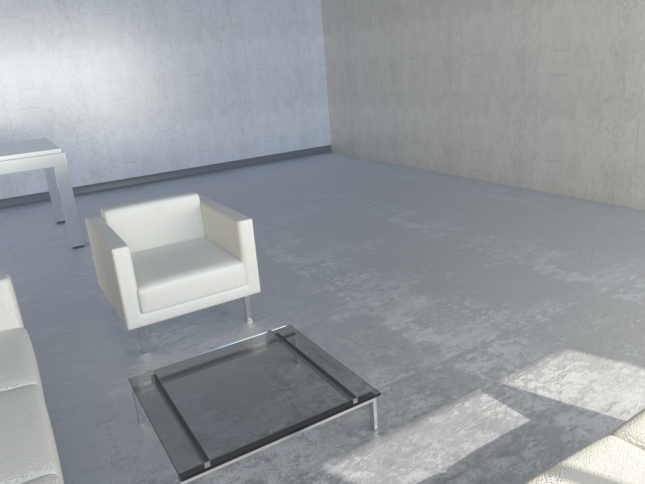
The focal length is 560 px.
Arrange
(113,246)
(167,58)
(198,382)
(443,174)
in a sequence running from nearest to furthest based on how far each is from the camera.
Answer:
(198,382)
(113,246)
(443,174)
(167,58)

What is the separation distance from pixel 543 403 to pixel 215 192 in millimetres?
4941

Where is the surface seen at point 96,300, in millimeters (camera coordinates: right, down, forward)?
(-1483, 386, 3659)

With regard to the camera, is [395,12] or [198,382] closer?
[198,382]

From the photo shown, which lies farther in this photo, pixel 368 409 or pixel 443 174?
pixel 443 174

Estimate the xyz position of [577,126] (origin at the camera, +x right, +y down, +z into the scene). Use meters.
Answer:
(2.29, -1.03, 5.00)

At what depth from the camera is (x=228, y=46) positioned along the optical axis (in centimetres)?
750

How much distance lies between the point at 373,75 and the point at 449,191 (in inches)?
94.4

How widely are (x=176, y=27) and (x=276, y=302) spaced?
5052 millimetres

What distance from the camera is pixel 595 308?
303cm

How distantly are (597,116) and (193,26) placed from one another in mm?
4985

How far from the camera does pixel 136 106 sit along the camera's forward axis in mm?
7073

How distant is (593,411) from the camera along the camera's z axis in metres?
2.20

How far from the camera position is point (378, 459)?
203cm

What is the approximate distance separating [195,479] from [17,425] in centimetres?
62

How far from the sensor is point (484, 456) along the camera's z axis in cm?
200

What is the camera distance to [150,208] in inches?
131

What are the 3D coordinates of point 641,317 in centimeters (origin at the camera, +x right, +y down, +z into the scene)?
(166, 39, 290)

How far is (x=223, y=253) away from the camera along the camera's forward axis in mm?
3211

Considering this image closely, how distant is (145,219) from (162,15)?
463 cm

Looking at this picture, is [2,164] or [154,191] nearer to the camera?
[2,164]

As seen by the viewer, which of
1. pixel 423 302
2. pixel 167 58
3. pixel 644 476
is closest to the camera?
pixel 644 476

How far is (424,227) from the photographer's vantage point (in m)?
4.65
